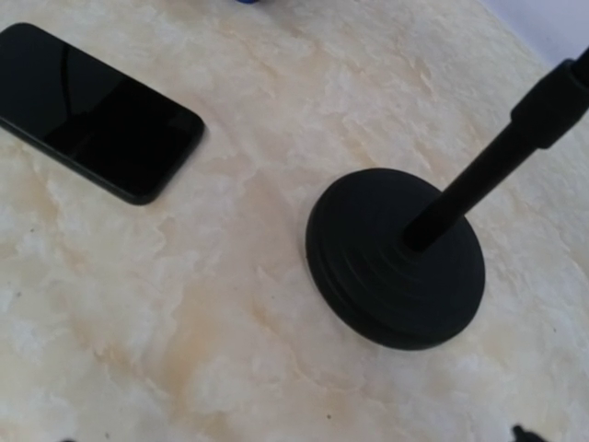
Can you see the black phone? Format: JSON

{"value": true}

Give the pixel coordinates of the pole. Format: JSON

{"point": [502, 161]}

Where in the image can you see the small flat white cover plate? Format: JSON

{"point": null}

